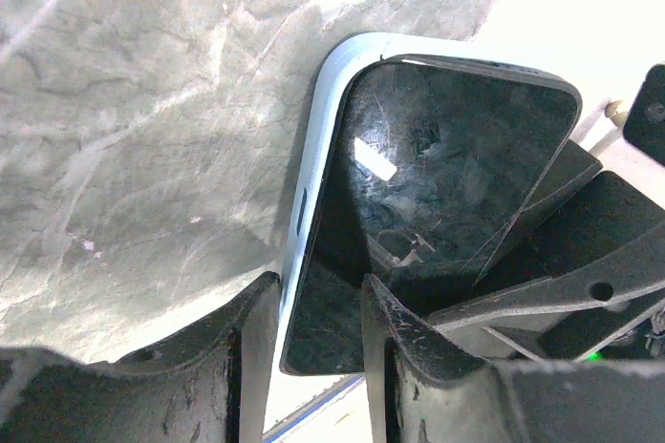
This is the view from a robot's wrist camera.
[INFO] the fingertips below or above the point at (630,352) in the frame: above
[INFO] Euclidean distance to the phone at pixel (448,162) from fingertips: 61 mm
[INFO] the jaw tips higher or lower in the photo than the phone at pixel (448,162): lower
